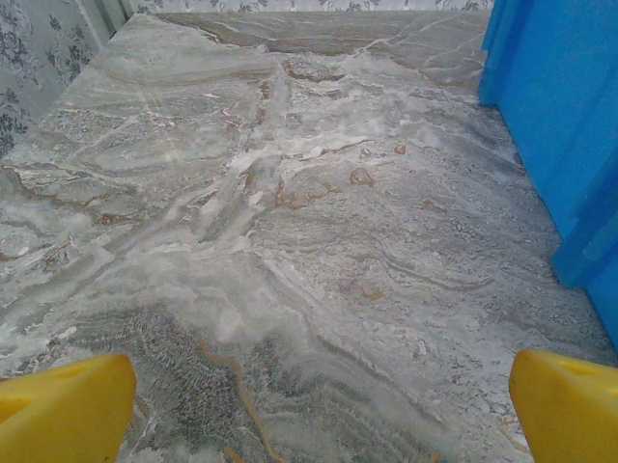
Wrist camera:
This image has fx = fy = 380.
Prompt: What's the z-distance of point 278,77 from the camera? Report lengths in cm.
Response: It's roughly 28.8 centimeters from the lens.

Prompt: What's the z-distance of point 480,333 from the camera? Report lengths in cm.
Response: It's roughly 15.8 centimeters from the lens.

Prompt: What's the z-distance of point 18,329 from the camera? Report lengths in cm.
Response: It's roughly 17.1 centimeters from the lens.

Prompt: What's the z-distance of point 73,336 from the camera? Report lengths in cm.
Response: It's roughly 16.8 centimeters from the lens.

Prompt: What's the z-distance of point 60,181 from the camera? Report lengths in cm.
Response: It's roughly 23.1 centimeters from the lens.

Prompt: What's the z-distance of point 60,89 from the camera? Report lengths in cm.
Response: It's roughly 35.5 centimeters from the lens.

